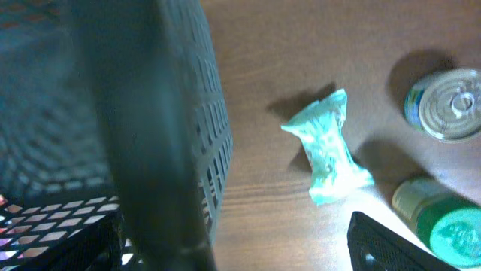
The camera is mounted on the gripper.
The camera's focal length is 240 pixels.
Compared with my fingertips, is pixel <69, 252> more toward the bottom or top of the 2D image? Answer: Bottom
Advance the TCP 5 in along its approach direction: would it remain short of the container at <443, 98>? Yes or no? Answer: Yes
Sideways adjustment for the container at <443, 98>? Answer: Right by 219 mm
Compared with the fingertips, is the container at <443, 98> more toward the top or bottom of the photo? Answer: Top
